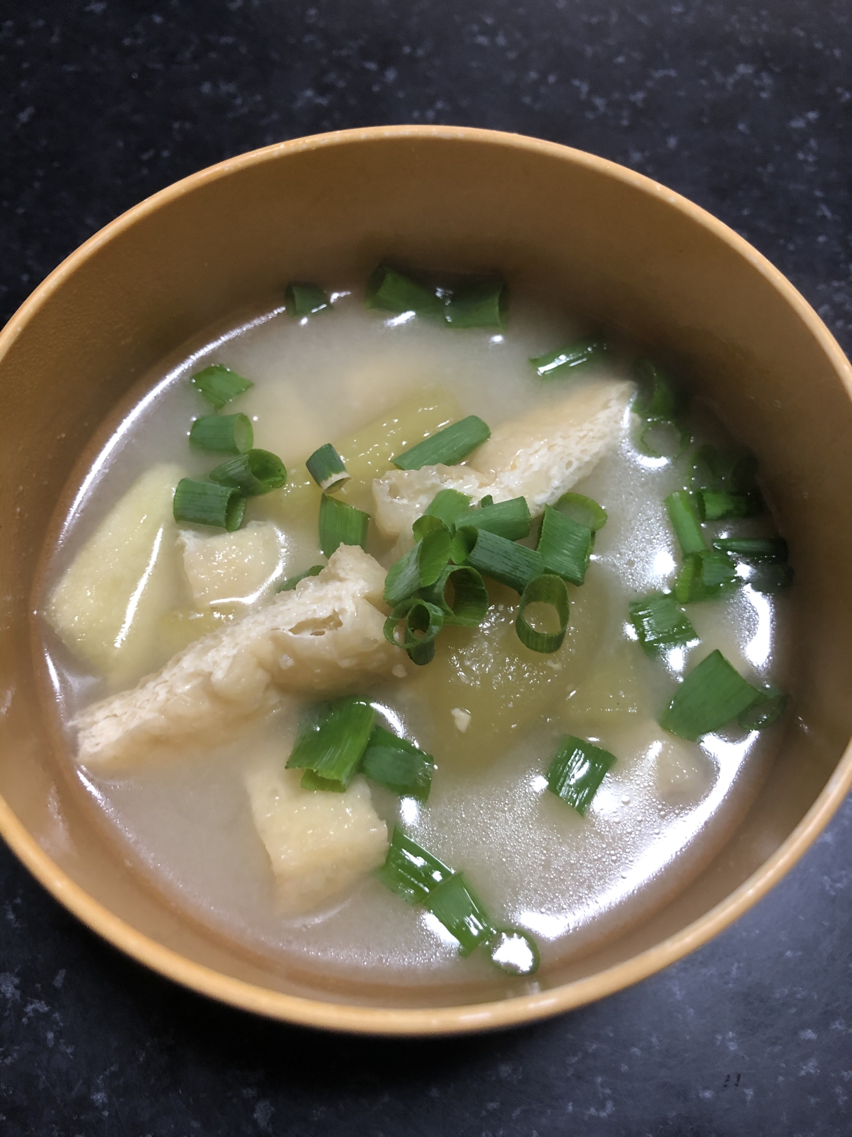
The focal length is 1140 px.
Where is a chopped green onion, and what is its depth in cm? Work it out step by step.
Location: (709, 699)
Edges: (664, 729), (740, 675)
Size in pixels = sqrt((740 - 664)^2 + (729 - 675)^2) = 93 px
Actual size ≈ 1.2 cm
Depth = focal length * actual size / size in pixels = 1140 * 1.2 / 93 = 14.7 cm
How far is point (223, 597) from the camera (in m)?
0.15
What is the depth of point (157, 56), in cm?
17.9
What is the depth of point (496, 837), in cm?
14.5
